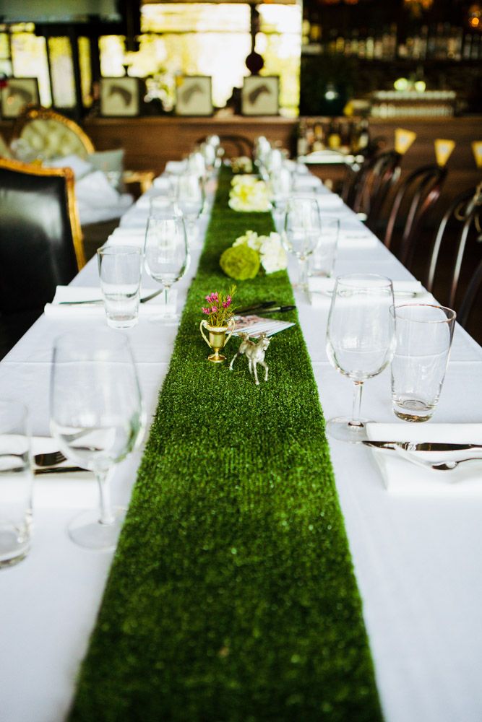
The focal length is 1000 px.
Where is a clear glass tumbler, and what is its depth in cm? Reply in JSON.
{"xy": [420, 358], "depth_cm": 114.7}
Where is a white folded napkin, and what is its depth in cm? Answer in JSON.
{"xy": [99, 307], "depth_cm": 145.8}
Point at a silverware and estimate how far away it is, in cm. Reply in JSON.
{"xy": [100, 301], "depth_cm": 148.2}
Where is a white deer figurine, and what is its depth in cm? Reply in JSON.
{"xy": [253, 354], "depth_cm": 119.4}
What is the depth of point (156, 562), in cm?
89.2
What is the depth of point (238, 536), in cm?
92.2
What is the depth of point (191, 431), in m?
1.086
